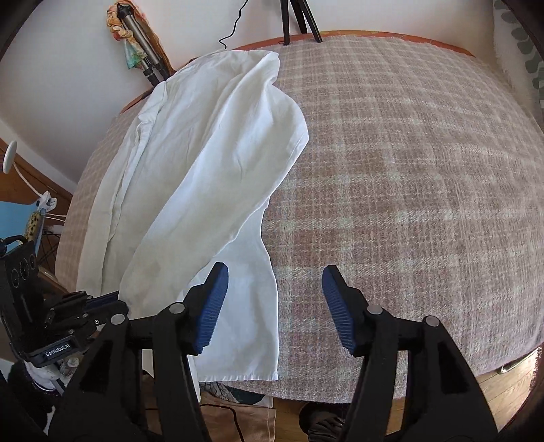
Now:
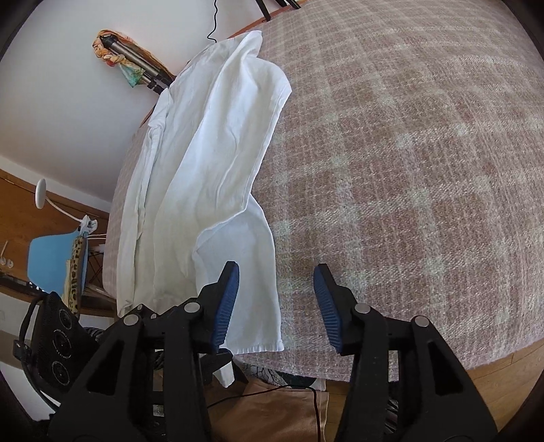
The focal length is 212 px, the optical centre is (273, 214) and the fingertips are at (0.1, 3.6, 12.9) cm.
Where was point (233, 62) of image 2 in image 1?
[250, 83]
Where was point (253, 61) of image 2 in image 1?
[274, 91]
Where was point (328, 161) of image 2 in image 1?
[335, 220]
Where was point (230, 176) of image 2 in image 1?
[231, 208]
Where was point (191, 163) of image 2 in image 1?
[188, 181]
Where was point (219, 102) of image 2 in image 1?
[230, 123]
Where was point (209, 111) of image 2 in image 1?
[218, 128]
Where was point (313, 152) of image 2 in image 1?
[323, 208]
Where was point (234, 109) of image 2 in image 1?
[246, 137]
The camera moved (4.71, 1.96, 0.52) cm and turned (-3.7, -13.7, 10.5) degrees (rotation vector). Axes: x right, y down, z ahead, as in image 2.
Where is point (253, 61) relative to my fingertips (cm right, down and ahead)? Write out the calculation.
In image 1: (274, 91)
Lens distortion: large, but it has little effect on this depth
Corrected for the turn = (274, 91) rotated by (3.7, 13.7, -10.5) degrees = (301, 67)
Shift in x = 301 - 253 = 48 px
Pixels from centre = 301 - 273 = 28 px
Depth = (focal length * move right - pixels from centre * move ahead) / shift = (212 * 4.71 - 28 * 0.52) / 48 = (998.52 - 14.56) / 48 = 983.96 / 48 = 20.5 cm
Right of the camera ~ -2.4 cm
Down from the camera ~ -18.6 cm
Offset = (right, down, depth) - fingertips = (-2.4, -18.6, 20.5) - (0.1, 3.6, 12.9) = (-2.5, -22.2, 7.6) cm
Between the fingers? no
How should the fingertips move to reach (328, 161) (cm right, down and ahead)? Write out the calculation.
In image 1: (335, 220)
Lens distortion: small
Corrected for the turn = (335, 220) rotated by (3.7, 13.7, -10.5) degrees = (394, 189)
Shift in x = 394 - 328 = 66 px
Pixels from centre = 394 - 273 = 121 px
Depth = (focal length * move right - pixels from centre * move ahead) / shift = (212 * 4.71 - 121 * 0.52) / 66 = (998.52 - 62.92) / 66 = 935.6 / 66 = 14.2 cm
Right of the camera ~ 3.9 cm
Down from the camera ~ -3.7 cm
Offset = (right, down, depth) - fingertips = (3.9, -3.7, 14.2) - (0.1, 3.6, 12.9) = (3.8, -7.3, 1.3) cm
Between the fingers? no
